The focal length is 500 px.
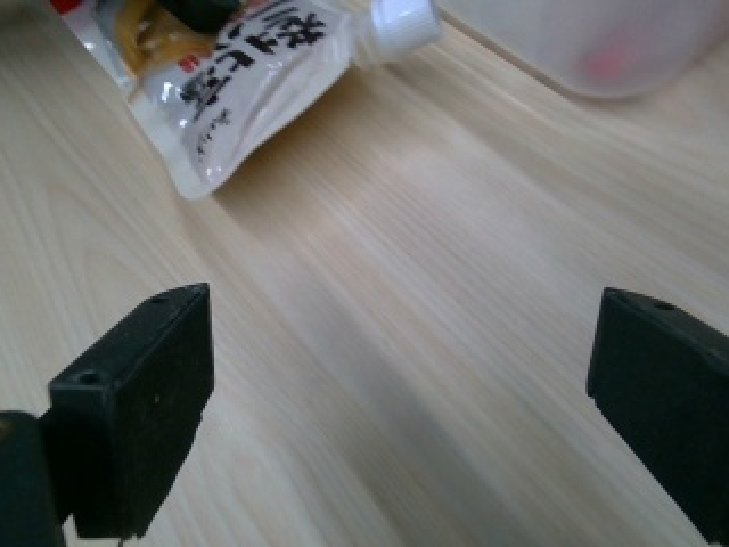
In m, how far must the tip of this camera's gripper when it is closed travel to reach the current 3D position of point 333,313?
0.04

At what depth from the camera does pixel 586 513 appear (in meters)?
0.11

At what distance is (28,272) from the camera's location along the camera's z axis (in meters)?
0.17

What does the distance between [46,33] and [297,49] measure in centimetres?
15.5

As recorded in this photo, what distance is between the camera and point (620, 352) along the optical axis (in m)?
0.08

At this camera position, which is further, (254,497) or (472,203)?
(472,203)

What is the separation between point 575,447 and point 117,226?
161 millimetres

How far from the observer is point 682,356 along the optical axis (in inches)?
2.81

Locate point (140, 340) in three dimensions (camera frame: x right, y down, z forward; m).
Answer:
(-0.033, 0.010, 0.071)

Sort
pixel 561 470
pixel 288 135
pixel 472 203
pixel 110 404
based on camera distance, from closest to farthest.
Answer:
pixel 110 404
pixel 561 470
pixel 472 203
pixel 288 135

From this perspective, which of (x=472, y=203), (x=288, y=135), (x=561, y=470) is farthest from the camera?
(x=288, y=135)

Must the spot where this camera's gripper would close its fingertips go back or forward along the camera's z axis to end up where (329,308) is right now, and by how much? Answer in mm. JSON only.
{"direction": "forward", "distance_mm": 34}

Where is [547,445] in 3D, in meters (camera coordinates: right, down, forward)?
(0.045, 0.042, 0.122)

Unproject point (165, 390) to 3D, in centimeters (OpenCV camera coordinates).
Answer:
(-2.9, 1.7, 7.2)

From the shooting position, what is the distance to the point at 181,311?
0.08 metres

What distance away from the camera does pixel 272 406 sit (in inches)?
5.41

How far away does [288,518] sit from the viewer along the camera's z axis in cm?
12.5

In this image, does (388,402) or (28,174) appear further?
(28,174)

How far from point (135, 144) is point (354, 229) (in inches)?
3.92

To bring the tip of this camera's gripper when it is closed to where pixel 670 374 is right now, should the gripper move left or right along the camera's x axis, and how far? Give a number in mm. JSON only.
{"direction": "right", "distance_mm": 39}

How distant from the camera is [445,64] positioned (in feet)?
0.58

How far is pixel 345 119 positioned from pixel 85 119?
11.3 cm

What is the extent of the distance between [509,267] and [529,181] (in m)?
0.03

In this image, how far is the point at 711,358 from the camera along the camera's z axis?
0.07 meters

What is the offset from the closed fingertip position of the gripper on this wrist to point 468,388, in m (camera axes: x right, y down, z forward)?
(0.021, 0.024, 0.018)

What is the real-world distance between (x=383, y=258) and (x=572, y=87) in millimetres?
80

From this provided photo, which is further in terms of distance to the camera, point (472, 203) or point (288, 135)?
point (288, 135)
